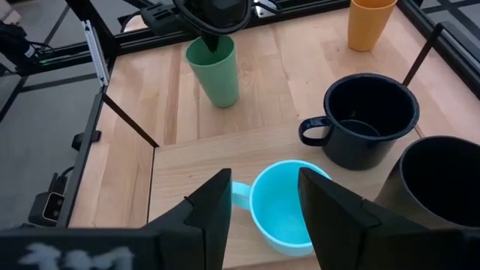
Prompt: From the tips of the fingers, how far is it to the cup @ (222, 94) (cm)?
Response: approx 35.7 cm

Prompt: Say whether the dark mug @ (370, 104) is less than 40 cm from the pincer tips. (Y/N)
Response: Y

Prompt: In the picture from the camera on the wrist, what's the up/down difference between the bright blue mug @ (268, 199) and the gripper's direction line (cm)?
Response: Estimate: 11.2 cm down.

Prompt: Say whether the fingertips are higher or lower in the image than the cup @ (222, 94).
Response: In the image, the fingertips appear lower than the cup @ (222, 94).

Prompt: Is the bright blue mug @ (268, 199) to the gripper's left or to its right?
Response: I'm going with right.

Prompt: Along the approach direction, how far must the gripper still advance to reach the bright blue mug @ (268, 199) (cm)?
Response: 14.2 cm or so.

